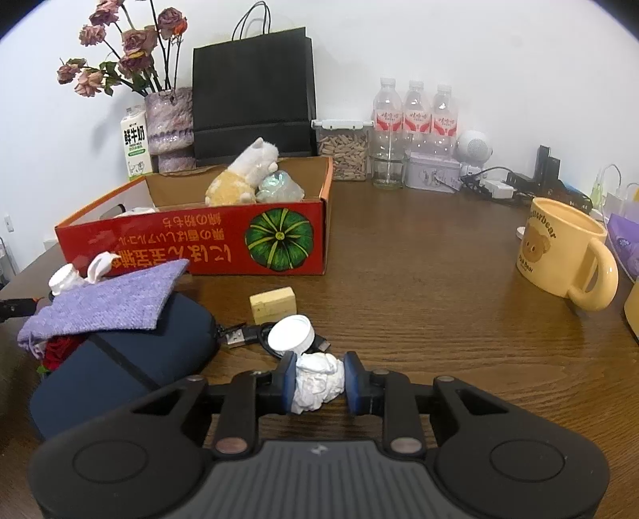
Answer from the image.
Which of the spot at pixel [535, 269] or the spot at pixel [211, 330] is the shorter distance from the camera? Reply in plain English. Of the spot at pixel [535, 269] and the spot at pixel [211, 330], the camera is closer to the spot at pixel [211, 330].
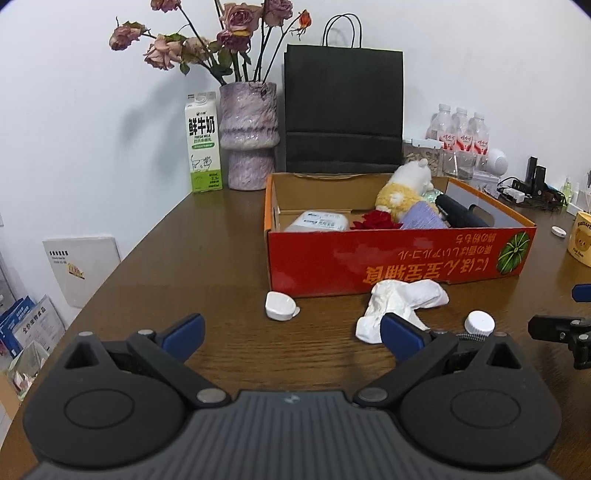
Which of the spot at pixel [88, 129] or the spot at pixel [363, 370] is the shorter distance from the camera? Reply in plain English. Of the spot at pixel [88, 129] and the spot at pixel [363, 370], the camera is closer to the spot at pixel [363, 370].
